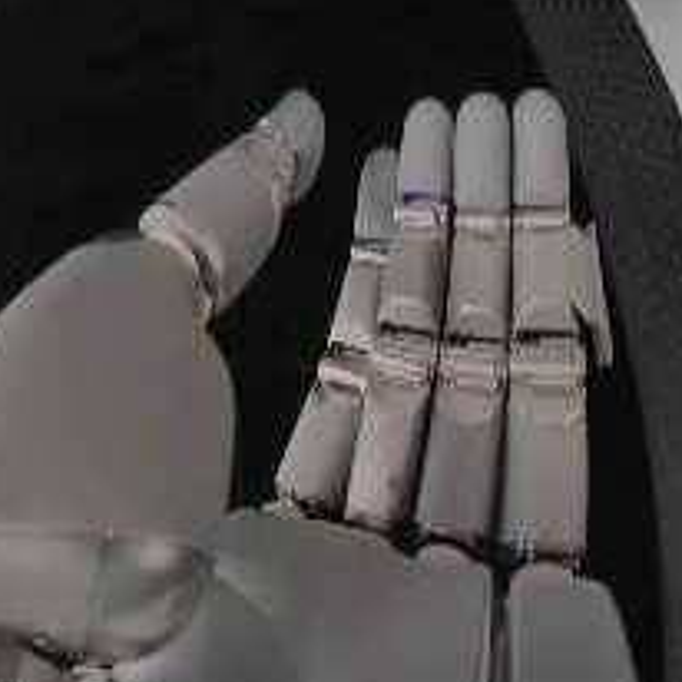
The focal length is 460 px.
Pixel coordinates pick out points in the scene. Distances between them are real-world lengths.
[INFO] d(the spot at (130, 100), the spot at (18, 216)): 326 mm
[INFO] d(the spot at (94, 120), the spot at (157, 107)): 162 mm
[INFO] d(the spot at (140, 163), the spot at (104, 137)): 126 mm
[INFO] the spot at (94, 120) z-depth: 799 mm
